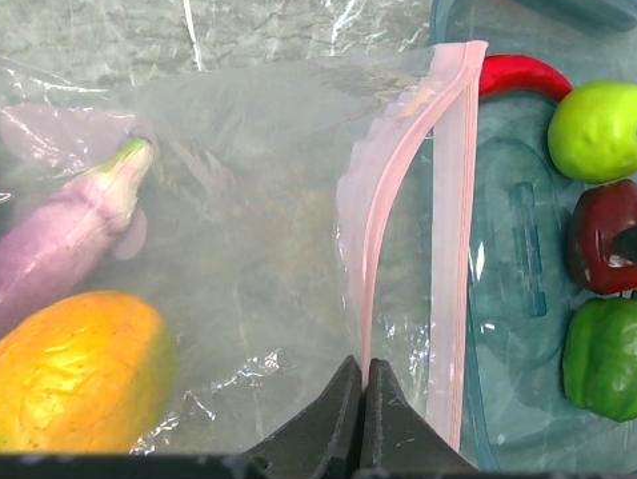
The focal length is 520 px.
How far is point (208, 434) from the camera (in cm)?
28.6
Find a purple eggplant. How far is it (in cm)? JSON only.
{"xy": [48, 254], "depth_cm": 22.0}
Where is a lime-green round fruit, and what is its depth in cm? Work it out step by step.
Position in the image: (604, 124)
Edge pixels: (603, 80), (603, 182)
Apparent size = 182 - 80 = 102 px
True size ≈ 7.3 cm
Depth = focal length × true size / apparent size = 520 × 7.3 / 102 = 37.2 cm
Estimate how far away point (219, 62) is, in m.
0.301
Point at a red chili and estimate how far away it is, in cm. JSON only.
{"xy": [507, 74], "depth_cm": 38.0}
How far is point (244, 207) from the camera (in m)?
0.304
